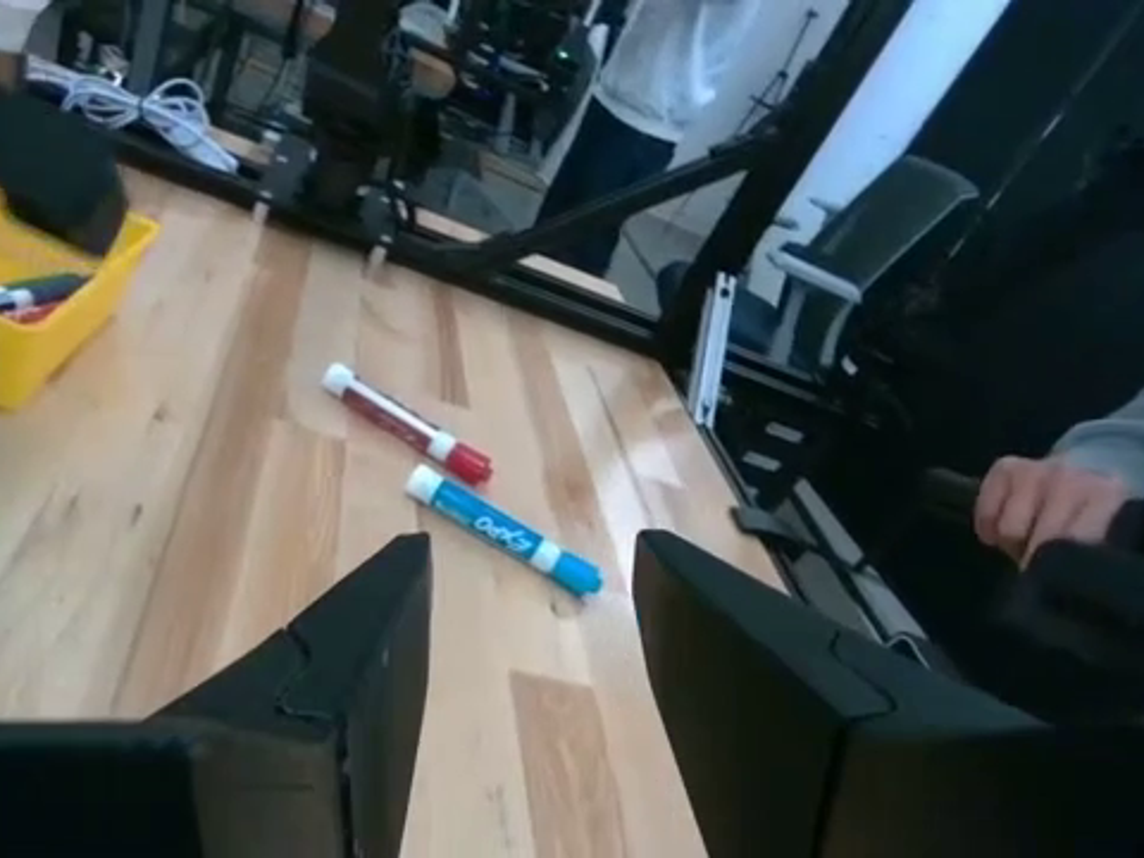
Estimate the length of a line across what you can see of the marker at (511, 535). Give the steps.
Real span ≈ 12.2 cm
Edges: (410, 475), (599, 587)
Apparent span = √((599 - 410)² + (587 - 475)²) = 220 px
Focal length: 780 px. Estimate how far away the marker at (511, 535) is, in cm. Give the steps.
Distance = focal length × real span / apparent span = 780 × 12.2 / 220 = 43.3 cm
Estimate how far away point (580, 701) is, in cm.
37.1
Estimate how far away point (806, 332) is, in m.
2.029
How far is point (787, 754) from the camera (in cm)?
6.7
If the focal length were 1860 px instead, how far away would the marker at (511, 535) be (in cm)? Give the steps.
Distance = focal length × real span / apparent span = 1860 × 12.2 / 220 = 103.1 cm
